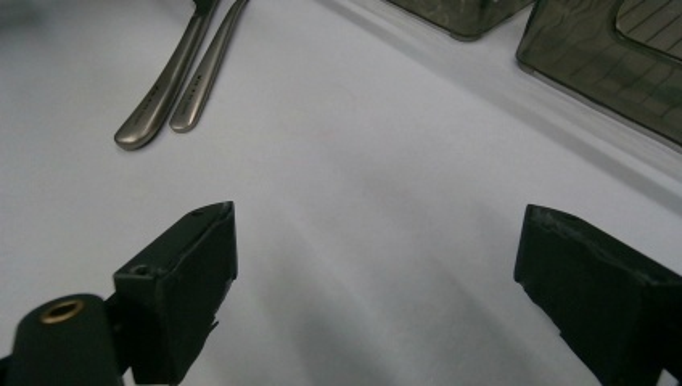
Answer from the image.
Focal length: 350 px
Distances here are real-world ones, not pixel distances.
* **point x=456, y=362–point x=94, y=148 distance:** 186 mm
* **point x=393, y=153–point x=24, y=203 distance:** 167 mm
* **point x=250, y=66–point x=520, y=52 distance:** 144 mm
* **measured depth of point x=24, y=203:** 156 mm
